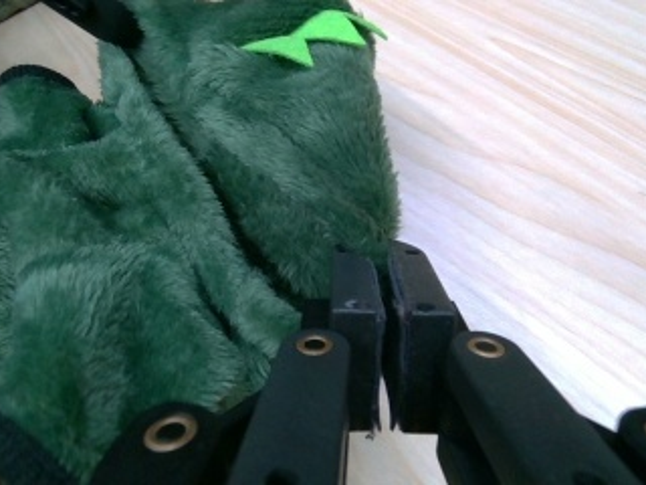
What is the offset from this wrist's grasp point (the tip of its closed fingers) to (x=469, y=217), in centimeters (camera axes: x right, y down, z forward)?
(4.8, -1.9, 6.3)

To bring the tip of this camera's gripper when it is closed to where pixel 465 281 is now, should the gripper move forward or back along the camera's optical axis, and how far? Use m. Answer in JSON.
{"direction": "forward", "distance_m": 0.051}

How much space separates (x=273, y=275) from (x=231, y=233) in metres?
0.02

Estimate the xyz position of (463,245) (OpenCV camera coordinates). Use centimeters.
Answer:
(5.5, 0.1, 17.0)

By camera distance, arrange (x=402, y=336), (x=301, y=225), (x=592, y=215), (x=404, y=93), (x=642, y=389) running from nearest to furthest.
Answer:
(x=402, y=336)
(x=301, y=225)
(x=642, y=389)
(x=592, y=215)
(x=404, y=93)

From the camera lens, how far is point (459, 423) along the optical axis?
70 millimetres

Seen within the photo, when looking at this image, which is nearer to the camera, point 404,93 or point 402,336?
point 402,336

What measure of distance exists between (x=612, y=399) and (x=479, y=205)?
3.21 inches

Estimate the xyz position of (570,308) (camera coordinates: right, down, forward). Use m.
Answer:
(0.088, 0.023, 0.154)

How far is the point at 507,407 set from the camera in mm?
57

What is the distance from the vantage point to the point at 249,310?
116mm

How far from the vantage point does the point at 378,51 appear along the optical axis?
22.4 centimetres

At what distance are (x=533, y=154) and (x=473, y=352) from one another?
0.14 meters

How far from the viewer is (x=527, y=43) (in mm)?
213

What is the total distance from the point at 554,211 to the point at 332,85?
0.368 feet

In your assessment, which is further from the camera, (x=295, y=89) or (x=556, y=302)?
(x=556, y=302)

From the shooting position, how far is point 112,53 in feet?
0.54

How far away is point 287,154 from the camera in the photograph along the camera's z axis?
106mm

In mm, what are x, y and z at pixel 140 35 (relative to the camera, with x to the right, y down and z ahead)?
(-67, -76, 162)

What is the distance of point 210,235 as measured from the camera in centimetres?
12.6

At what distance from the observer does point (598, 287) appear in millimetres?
155

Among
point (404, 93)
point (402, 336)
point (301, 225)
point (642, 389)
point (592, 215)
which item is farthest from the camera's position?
point (404, 93)

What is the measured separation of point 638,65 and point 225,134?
19.7 cm

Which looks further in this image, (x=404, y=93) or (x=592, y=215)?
(x=404, y=93)

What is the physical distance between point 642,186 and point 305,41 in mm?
146

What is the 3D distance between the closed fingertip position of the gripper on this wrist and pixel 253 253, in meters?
0.03

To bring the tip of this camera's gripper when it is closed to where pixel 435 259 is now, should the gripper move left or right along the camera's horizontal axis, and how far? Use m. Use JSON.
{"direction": "right", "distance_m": 0.033}
